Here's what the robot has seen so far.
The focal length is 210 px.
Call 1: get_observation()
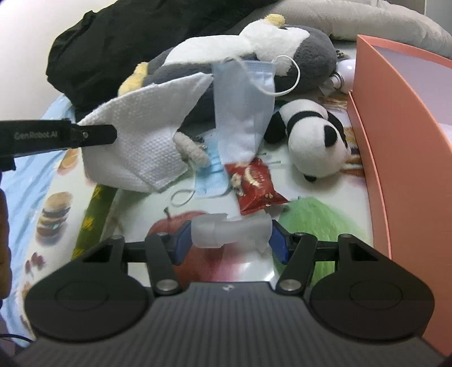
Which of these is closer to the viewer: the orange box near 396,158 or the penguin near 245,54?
the orange box
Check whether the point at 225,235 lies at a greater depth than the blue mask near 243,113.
no
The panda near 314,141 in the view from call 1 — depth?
about 6.6 inches
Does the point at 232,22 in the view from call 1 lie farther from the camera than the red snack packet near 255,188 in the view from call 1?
yes
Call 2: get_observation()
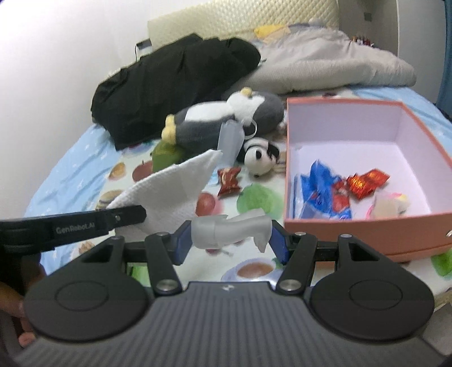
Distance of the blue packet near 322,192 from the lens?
about 12.9 inches
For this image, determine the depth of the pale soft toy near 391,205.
about 11.2 inches
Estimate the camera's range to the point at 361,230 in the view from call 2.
about 7.7 inches
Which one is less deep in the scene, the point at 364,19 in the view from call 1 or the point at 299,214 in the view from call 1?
the point at 299,214 in the view from call 1
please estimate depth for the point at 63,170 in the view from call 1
about 12.4 inches
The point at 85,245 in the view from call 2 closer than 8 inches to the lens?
no
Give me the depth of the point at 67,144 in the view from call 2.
about 49.7 inches
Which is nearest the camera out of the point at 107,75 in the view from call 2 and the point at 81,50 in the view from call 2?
the point at 81,50 in the view from call 2
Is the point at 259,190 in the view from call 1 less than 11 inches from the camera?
yes
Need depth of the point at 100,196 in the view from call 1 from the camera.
about 8.2 inches
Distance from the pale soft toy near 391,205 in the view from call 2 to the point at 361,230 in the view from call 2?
about 6.3 inches
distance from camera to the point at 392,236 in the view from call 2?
about 7.5 inches
